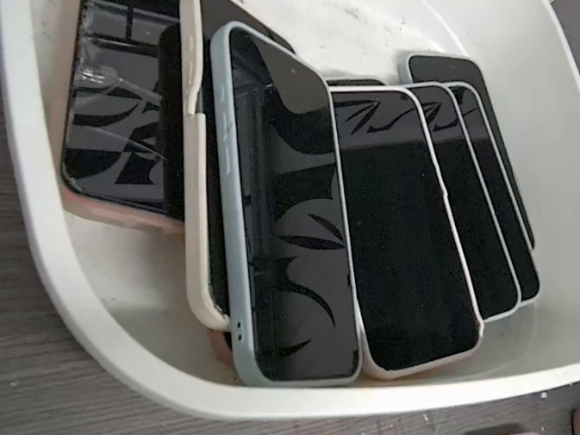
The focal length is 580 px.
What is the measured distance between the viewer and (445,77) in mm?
420

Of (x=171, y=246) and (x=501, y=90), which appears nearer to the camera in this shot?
(x=171, y=246)

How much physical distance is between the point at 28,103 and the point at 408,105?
0.794 ft

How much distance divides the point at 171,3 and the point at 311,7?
0.12 meters

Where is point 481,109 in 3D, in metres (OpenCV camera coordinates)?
(0.135, -0.069, 0.406)

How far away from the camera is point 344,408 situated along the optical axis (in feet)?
0.60

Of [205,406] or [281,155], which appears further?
[281,155]

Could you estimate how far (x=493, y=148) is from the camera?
0.39m

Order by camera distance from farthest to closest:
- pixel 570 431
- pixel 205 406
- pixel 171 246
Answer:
pixel 570 431, pixel 171 246, pixel 205 406

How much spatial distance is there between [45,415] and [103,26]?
0.15m

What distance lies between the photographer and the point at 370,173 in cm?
31.3

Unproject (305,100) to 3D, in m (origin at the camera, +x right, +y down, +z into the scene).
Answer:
(0.009, -0.052, 0.290)

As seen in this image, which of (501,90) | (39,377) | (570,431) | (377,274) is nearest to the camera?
(39,377)

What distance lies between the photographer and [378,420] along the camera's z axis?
290 mm

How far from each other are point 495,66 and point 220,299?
0.31m

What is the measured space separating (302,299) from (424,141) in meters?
0.15

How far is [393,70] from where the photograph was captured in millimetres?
414

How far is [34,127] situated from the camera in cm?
16.3

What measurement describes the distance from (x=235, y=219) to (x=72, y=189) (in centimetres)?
6.2

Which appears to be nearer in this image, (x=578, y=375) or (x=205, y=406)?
(x=205, y=406)

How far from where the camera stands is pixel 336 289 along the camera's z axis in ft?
0.85

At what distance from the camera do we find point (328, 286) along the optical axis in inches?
10.08

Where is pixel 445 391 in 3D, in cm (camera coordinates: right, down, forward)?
(6.0, 6.2, 21.1)
